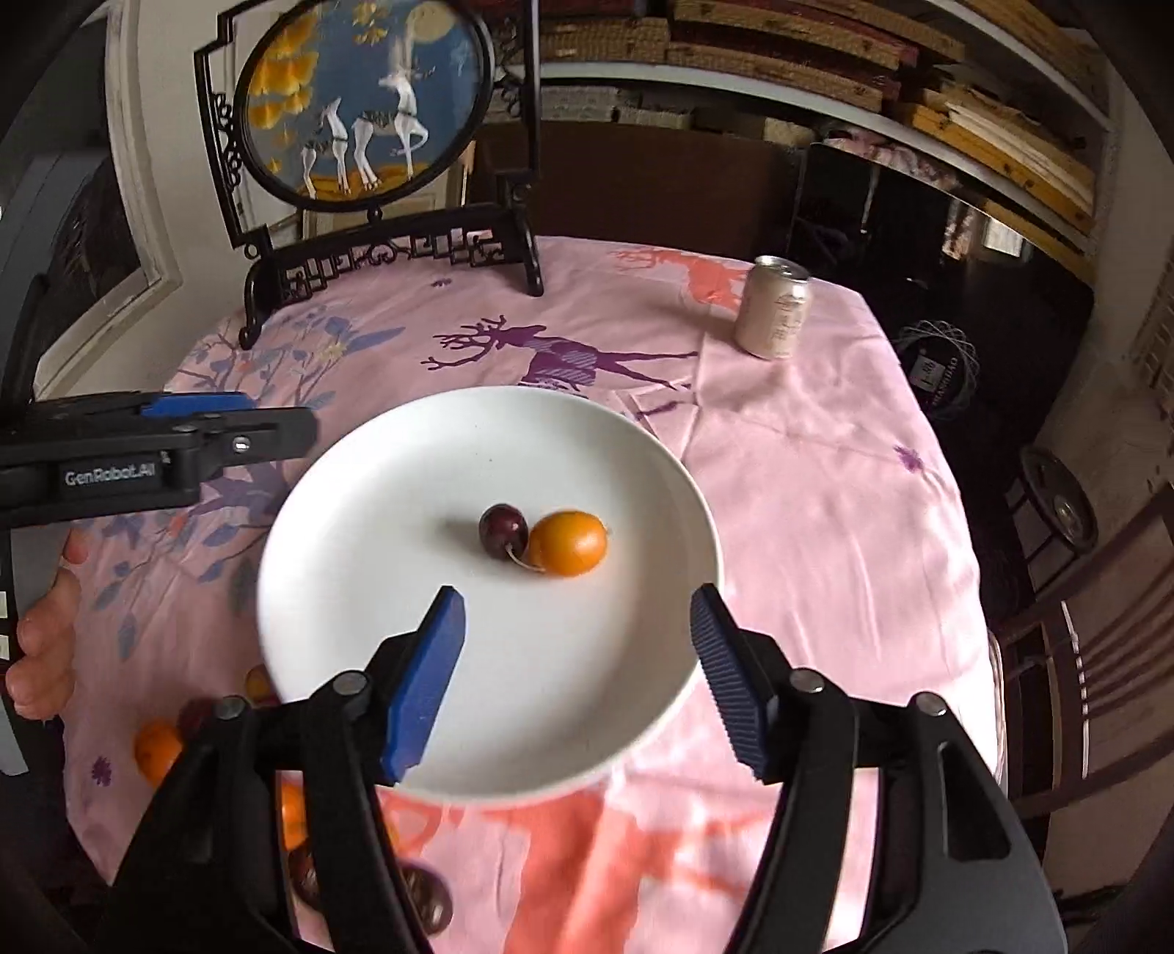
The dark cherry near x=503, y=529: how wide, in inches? ~1.1 in.
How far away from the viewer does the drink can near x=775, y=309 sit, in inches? ~14.1 in.
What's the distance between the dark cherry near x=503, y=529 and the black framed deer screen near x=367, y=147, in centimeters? ~46.0 cm.
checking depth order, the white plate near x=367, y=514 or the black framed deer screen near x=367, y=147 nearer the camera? The white plate.
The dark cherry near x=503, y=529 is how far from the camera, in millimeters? ~240 mm.
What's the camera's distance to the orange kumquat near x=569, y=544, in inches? ~8.9 in.
